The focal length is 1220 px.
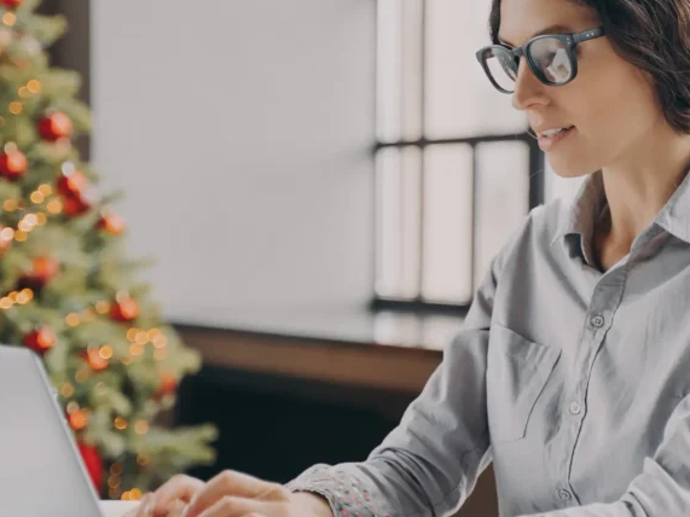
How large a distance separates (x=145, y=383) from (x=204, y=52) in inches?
49.0

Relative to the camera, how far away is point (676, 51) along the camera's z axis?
50.2 inches

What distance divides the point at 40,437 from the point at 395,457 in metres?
0.59

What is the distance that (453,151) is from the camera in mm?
3899

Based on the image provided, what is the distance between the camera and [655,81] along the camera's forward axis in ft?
4.22

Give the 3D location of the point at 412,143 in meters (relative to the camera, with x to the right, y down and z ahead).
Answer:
(0.22, -0.38, 4.05)

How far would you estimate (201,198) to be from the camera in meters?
3.80

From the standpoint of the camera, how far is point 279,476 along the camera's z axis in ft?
11.6

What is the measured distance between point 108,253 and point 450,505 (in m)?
1.76

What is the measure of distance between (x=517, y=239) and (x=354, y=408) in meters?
1.79

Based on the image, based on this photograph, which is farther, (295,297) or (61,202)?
(295,297)

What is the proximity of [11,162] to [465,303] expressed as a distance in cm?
157

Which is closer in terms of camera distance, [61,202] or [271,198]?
[61,202]

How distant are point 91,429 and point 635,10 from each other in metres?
1.93

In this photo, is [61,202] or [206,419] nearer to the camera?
[61,202]

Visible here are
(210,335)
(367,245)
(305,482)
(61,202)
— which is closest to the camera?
(305,482)

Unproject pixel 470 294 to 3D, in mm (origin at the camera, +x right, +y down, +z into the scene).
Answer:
(398, 113, 3851)

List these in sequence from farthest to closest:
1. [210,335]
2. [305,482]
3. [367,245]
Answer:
1. [367,245]
2. [210,335]
3. [305,482]

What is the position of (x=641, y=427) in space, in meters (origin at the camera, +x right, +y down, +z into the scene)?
(0.30, 0.17, 1.22)

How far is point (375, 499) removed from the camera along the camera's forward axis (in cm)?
130

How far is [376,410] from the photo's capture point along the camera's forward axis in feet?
10.3

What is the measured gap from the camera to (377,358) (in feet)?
10.0

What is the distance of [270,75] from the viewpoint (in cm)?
397
